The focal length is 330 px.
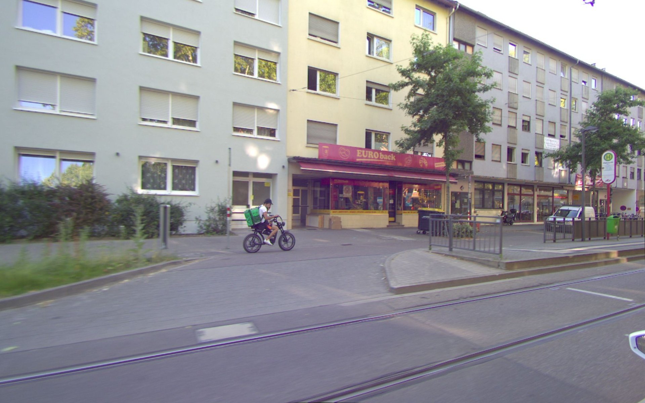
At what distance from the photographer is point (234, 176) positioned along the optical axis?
16640 millimetres

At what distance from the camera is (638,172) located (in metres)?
40.1

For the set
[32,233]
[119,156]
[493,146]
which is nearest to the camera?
[32,233]

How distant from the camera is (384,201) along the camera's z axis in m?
20.7

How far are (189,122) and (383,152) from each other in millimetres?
10574

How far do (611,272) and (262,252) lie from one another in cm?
852

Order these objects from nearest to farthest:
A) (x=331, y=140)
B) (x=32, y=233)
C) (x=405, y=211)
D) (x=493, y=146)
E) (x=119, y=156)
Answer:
(x=32, y=233), (x=119, y=156), (x=331, y=140), (x=405, y=211), (x=493, y=146)

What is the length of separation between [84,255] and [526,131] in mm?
31625

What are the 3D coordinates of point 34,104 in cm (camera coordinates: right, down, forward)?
(-1083, -356, 1231)

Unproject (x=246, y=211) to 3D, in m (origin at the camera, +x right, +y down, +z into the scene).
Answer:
(-2.30, 0.21, 9.67)

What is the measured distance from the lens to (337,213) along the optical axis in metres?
18.9

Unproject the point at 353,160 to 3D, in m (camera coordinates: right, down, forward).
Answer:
(1.56, -2.29, 18.13)

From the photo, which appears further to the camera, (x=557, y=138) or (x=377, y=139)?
(x=557, y=138)

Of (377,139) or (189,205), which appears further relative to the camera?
(377,139)

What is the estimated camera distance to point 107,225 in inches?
484

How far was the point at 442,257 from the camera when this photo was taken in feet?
26.9

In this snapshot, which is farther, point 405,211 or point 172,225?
point 405,211

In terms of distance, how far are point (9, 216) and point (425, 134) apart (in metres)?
17.1

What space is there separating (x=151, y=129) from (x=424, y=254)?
12095 millimetres

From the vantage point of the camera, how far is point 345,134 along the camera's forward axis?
19.2 metres

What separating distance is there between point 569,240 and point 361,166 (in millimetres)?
9978

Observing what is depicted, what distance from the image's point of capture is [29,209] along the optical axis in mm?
11314

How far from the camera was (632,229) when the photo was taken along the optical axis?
16901 mm
